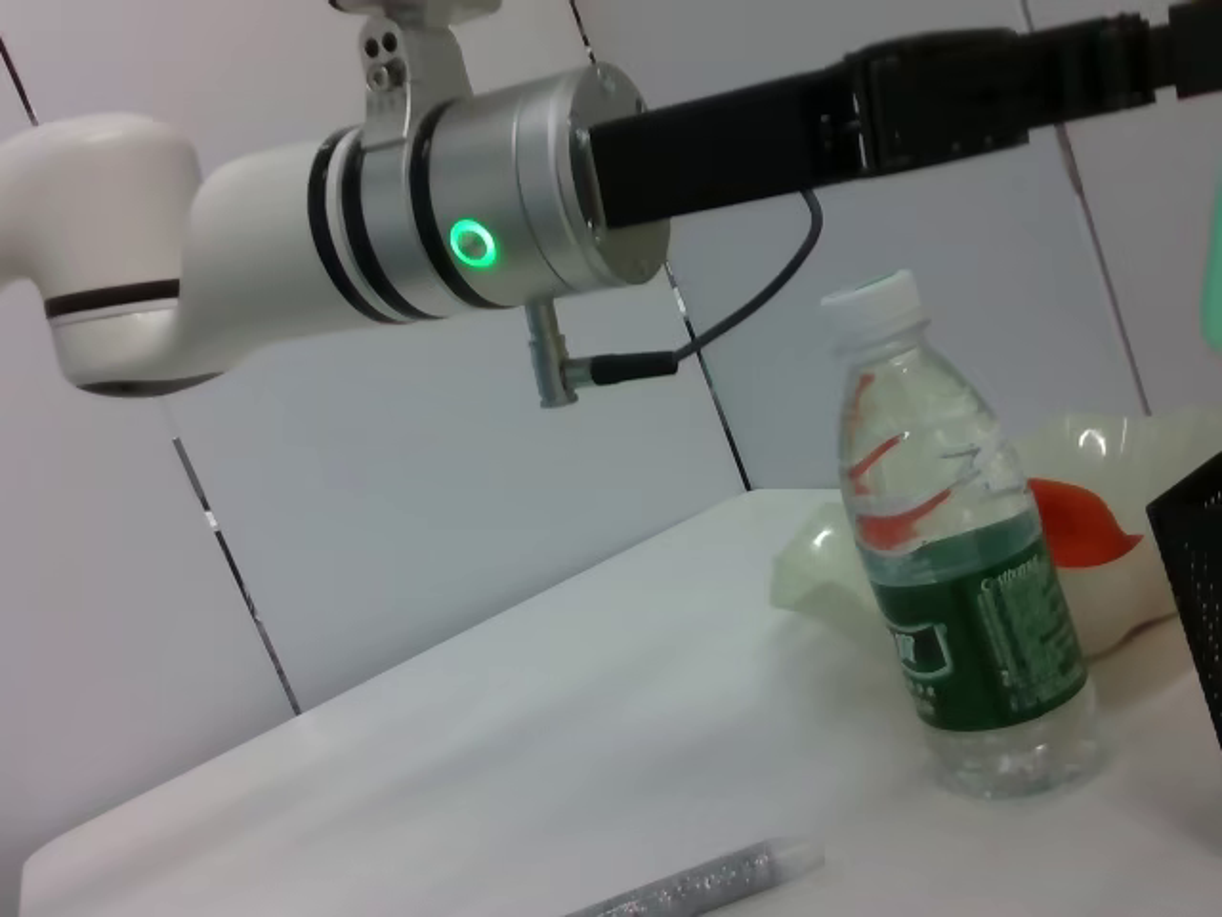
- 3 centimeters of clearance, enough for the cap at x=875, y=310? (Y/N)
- Y
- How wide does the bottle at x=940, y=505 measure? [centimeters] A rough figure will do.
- 6 centimeters
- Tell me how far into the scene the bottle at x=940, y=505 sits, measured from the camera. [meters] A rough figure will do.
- 0.37 meters
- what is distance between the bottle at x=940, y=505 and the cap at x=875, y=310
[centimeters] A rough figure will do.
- 7 centimeters
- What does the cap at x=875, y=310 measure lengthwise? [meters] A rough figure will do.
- 0.03 meters
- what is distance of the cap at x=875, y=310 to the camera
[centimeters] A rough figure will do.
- 37 centimeters
